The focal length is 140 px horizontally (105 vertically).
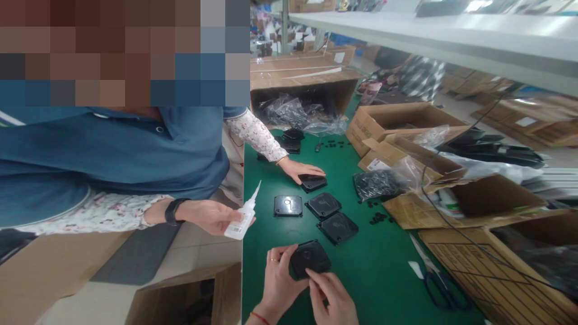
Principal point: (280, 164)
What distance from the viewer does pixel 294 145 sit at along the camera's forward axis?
0.66m

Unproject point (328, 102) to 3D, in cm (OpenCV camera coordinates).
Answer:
(29.9, -51.3, 88.9)

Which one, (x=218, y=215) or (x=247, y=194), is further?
(x=247, y=194)

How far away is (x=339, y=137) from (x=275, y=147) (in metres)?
0.45

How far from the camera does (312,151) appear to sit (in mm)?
684

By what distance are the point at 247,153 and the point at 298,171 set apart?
0.29 meters

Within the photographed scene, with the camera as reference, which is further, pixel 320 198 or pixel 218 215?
pixel 320 198

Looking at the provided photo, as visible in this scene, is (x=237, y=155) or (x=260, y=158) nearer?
(x=260, y=158)

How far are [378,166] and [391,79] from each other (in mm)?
1188

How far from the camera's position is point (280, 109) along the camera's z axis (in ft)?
2.42

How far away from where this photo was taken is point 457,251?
1.063 ft

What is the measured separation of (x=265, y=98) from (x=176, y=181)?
0.76m

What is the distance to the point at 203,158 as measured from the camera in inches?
13.70

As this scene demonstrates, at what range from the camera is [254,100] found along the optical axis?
84.8 cm

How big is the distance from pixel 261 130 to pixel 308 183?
286 millimetres

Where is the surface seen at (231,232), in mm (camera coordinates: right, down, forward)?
(-84, 156, 248)

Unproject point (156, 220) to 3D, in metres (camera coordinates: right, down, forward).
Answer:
(-0.239, 0.143, 0.277)

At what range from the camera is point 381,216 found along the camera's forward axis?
1.512 ft

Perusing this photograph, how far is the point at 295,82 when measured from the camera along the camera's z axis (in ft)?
2.06

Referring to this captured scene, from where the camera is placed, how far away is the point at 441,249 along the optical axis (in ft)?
1.18

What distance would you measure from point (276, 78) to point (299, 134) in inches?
14.25

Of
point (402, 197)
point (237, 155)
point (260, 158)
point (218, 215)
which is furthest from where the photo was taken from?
point (237, 155)

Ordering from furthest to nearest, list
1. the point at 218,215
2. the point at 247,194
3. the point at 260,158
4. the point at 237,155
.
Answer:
1. the point at 237,155
2. the point at 260,158
3. the point at 247,194
4. the point at 218,215
